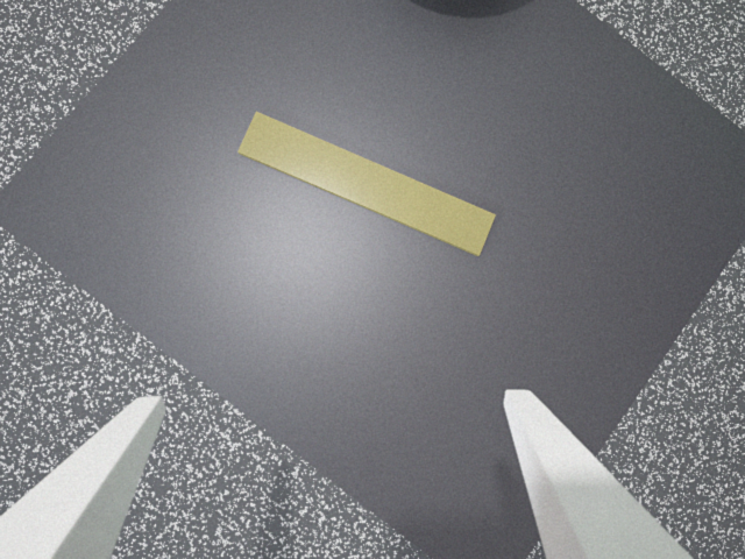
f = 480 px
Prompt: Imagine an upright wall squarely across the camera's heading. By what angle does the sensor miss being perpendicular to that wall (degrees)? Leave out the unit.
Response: 6

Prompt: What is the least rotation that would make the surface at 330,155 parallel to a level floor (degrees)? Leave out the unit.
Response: 0

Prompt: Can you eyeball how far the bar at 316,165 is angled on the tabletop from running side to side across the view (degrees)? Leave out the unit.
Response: 23

